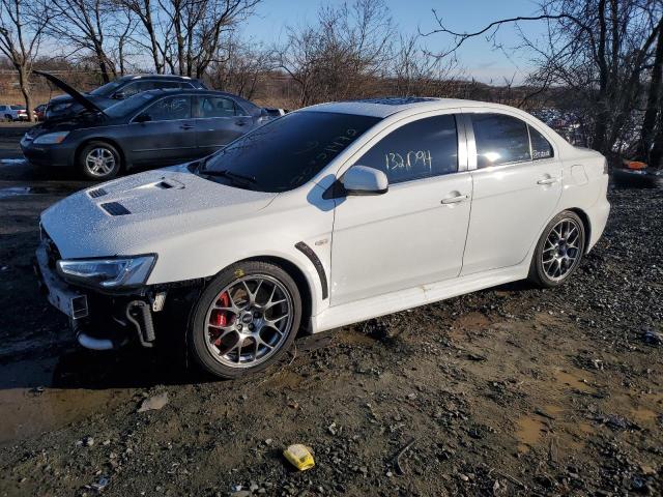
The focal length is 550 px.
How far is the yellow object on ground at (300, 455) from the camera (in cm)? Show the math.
Opposite edges: (283, 456), (313, 456)
Actual span ≈ 14.6 cm
Apparent span = 313 − 283 = 30 px
Distance = focal length × actual span / apparent span = 550 × 14.6 / 30 = 267.7 cm
